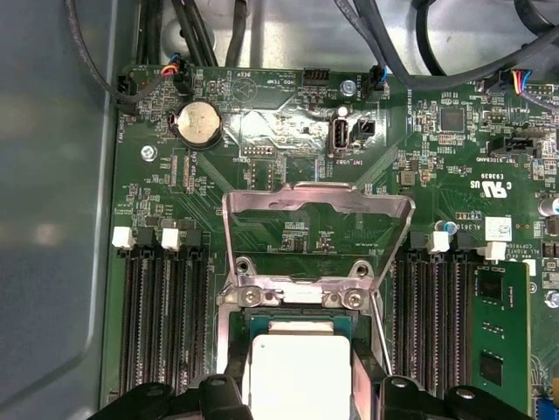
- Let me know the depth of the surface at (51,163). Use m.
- 0.12 m.
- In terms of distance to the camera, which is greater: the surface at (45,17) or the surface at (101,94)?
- The surface at (101,94).
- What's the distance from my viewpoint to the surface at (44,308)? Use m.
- 0.12 m.
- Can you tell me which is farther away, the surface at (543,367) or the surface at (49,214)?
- The surface at (543,367).
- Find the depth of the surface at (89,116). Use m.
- 0.15 m.
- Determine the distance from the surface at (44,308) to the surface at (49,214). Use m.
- 0.03 m.
